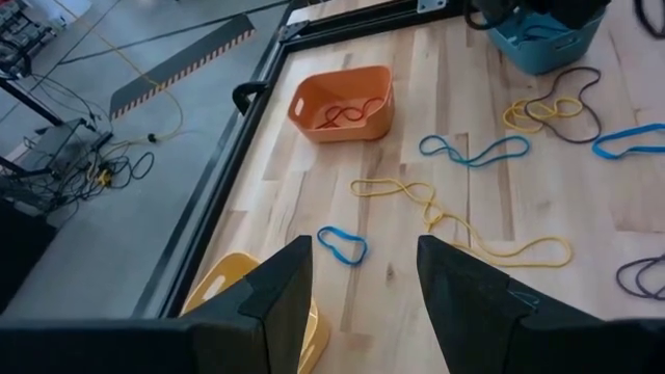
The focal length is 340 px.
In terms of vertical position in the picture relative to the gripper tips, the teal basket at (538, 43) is further up.
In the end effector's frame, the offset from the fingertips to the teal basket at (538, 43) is 9.4 inches right, 3.4 inches up and 13.9 inches forward.
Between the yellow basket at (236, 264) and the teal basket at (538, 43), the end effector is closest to the yellow basket.
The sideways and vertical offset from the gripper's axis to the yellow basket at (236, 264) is 5.0 inches left and 6.4 inches down.
